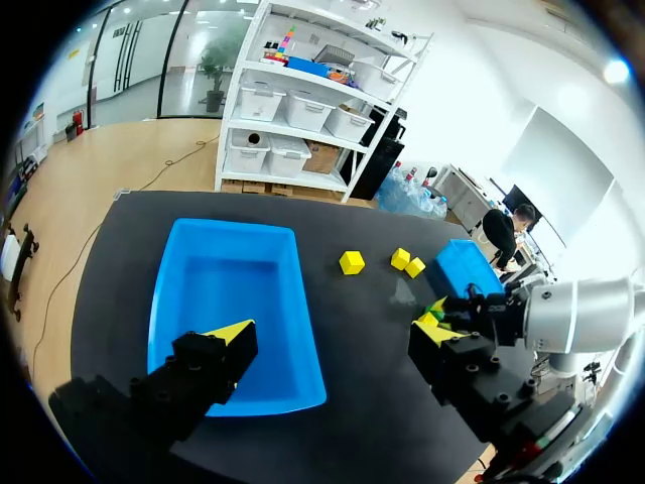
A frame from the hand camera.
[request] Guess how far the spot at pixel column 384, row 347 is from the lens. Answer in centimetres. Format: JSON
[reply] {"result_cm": 30.5}
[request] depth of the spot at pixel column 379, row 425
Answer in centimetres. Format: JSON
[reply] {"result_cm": 21.2}
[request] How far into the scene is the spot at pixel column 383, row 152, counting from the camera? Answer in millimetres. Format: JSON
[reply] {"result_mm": 1669}
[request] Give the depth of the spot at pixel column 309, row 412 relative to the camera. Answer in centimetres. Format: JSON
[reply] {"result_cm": 20.0}
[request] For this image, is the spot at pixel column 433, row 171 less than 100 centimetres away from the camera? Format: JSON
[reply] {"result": false}
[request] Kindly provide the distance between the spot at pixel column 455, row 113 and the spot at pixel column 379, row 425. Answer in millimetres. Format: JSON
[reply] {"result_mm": 2873}
